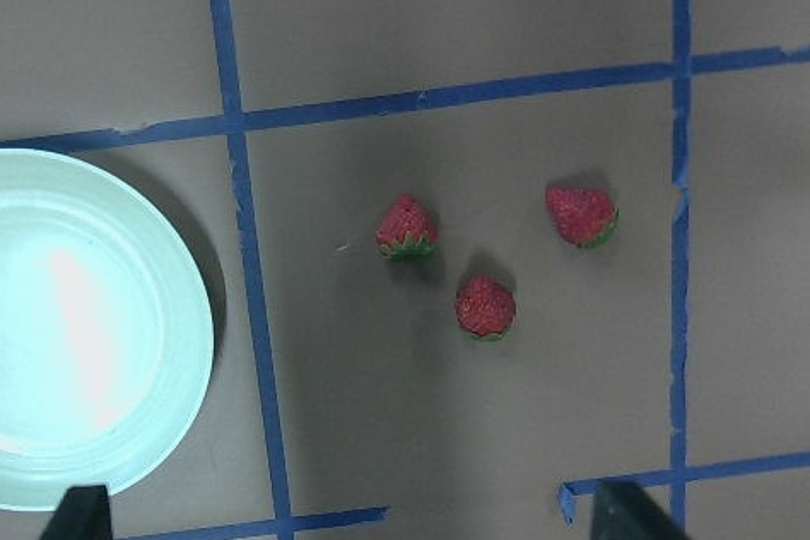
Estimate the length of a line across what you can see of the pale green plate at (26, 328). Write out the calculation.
Actual size ≈ 19.8 cm
Edge pixels: (23, 151), (23, 508)
Size in the image = 508 - 151 = 357 px
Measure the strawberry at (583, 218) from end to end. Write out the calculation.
Actual size ≈ 3.2 cm
Edge pixels: (552, 218), (617, 218)
Size in the image = 617 - 552 = 65 px
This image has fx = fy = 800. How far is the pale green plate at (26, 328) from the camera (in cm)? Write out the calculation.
Distance from the camera = focal length * actual size / size in the image = 800 * 19.8 / 357 = 44.4 cm
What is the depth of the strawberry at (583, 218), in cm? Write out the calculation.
Distance from the camera = focal length * actual size / size in the image = 800 * 3.2 / 65 = 39.4 cm
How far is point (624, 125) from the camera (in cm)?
43.0
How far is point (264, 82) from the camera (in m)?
0.417
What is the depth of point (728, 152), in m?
0.435
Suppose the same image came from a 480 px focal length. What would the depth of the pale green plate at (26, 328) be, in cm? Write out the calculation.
Distance from the camera = focal length * actual size / size in the image = 480 * 19.8 / 357 = 26.6 cm
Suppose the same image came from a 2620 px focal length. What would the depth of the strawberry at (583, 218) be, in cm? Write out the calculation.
Distance from the camera = focal length * actual size / size in the image = 2620 * 3.2 / 65 = 129.0 cm
